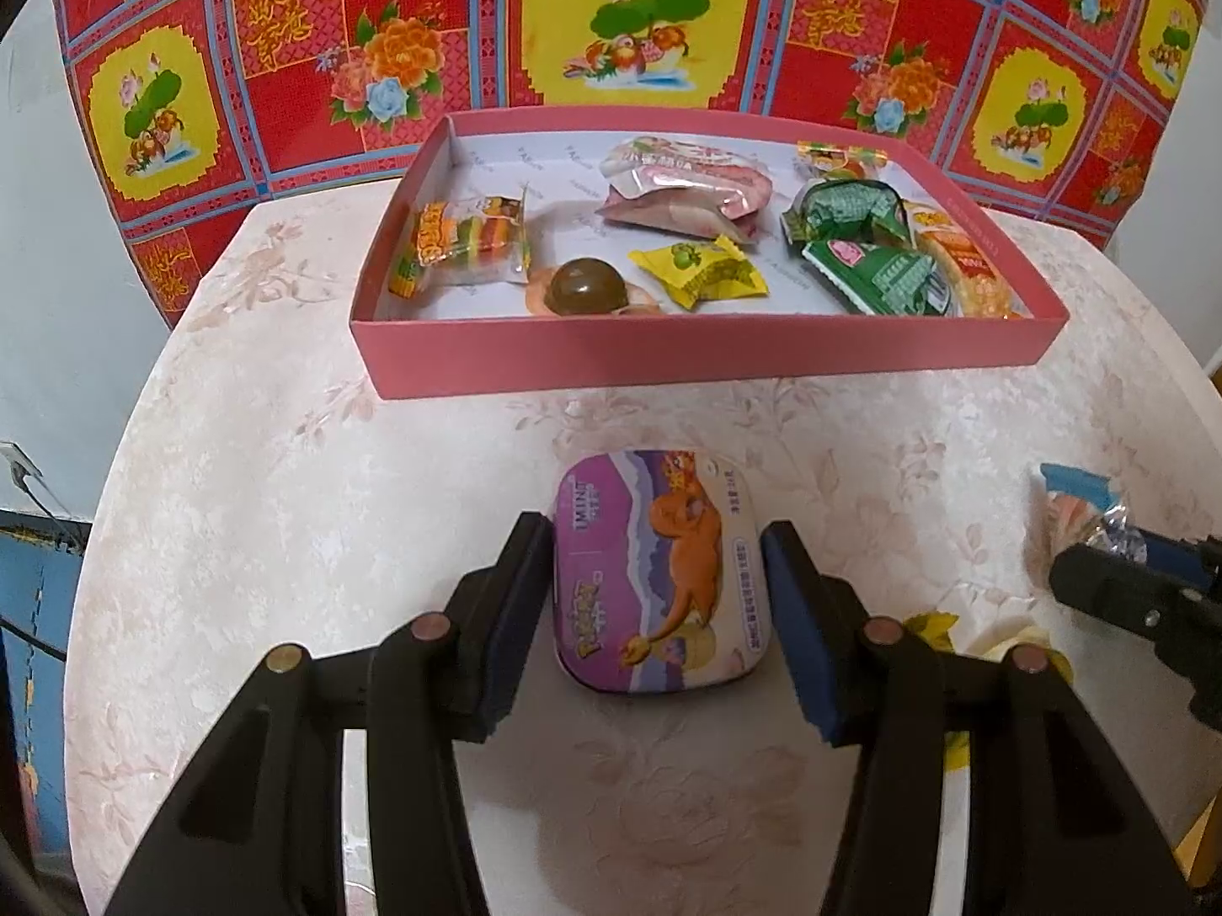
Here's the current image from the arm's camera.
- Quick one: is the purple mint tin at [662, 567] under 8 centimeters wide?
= Yes
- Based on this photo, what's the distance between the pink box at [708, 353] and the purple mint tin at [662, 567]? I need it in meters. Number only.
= 0.070
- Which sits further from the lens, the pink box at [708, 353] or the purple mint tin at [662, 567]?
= pink box
